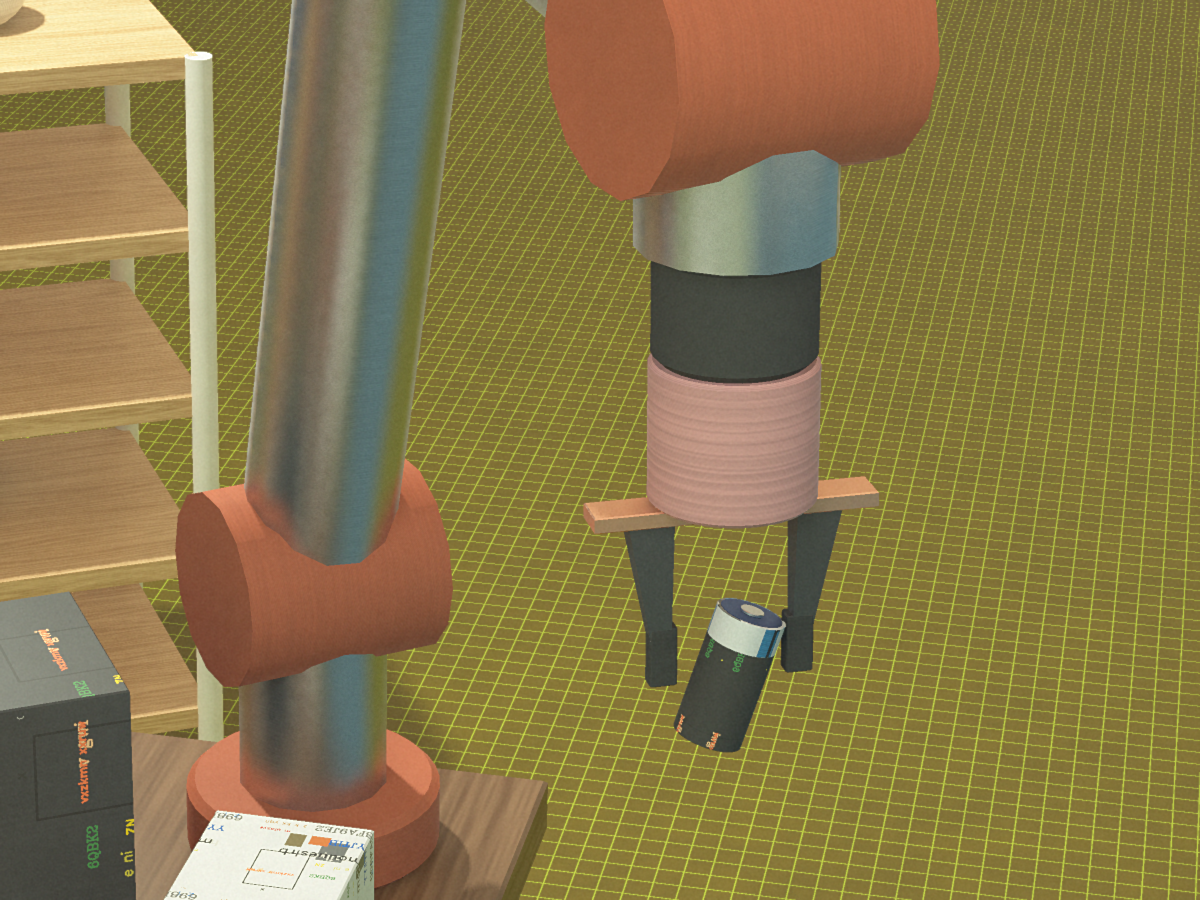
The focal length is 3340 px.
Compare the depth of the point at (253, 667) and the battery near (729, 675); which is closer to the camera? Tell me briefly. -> The battery near (729, 675) is closer.
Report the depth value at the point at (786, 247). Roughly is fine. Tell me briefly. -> Roughly 1.1 m from the viewpoint.
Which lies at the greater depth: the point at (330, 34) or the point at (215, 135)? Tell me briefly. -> Farther: the point at (215, 135)
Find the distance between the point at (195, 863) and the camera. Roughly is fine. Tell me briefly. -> It's roughly 1.3 m from the lens.
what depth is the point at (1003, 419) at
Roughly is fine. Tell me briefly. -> I'd say 3.8 m.
